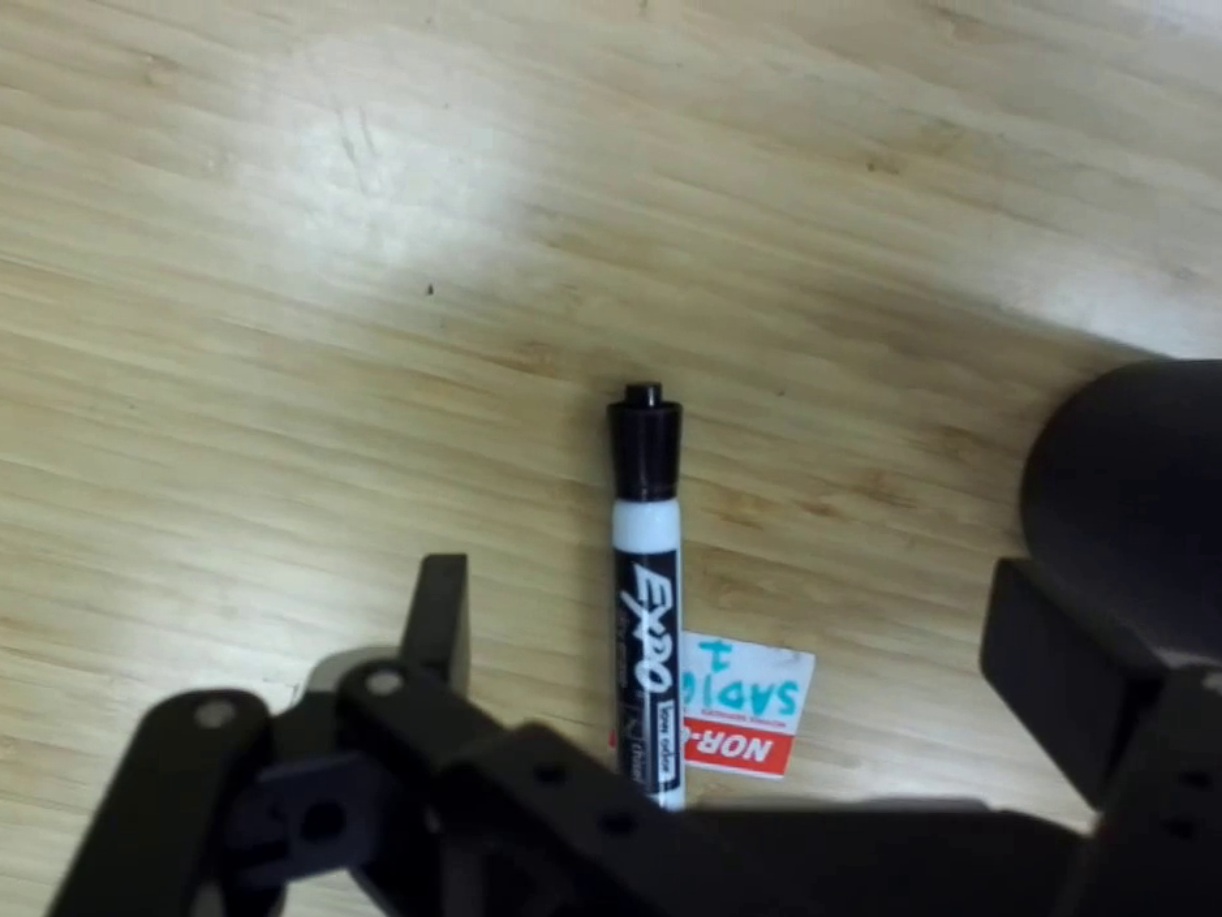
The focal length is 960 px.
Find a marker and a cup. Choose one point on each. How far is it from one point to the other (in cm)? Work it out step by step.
Marker: pixel (648, 599), depth ≈ 23.9 cm
Cup: pixel (1218, 509), depth ≈ 19.3 cm
Difference in the image plane ≈ 11.3 cm
Depth difference = 23.9 - 19.3 = 4.6 cm
Total distance = √(difference in the image plane² + depth difference²) = √(11.3² + 4.6²) = 12.2 cm
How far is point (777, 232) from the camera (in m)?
0.24
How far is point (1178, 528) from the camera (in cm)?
20.1
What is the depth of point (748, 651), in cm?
26.3
